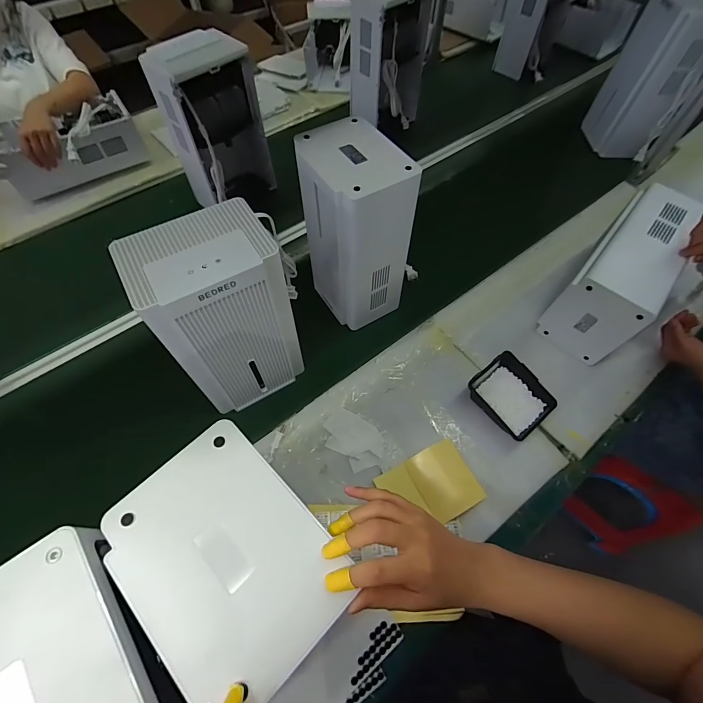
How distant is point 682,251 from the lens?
0.695 metres

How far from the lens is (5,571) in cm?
29.0

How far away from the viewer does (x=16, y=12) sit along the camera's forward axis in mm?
1038

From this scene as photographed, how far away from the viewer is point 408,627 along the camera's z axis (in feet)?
1.897

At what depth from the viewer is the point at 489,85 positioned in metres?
1.403

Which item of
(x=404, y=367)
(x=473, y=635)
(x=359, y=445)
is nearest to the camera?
(x=473, y=635)

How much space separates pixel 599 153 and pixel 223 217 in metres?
1.213

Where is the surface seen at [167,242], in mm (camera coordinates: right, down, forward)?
(-244, -145, 487)

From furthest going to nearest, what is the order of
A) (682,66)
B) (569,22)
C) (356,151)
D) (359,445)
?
(569,22) > (682,66) > (359,445) > (356,151)

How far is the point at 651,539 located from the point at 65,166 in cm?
192.5

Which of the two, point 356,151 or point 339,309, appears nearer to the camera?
point 356,151

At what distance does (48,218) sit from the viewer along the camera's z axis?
97.2cm

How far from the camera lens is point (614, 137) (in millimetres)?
1086

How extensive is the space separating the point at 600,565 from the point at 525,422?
0.897 m

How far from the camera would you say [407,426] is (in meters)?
0.712

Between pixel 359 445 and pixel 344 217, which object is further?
pixel 359 445

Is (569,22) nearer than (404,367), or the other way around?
(404,367)

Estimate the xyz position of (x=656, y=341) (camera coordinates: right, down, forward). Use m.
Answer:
(0.631, -0.022, 0.759)

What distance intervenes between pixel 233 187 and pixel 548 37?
1.319m

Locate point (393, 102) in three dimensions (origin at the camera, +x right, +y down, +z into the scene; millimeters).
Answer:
(124, -741, 1092)

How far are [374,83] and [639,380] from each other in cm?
101.8

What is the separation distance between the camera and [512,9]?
4.578 feet

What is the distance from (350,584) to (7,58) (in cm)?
161.2
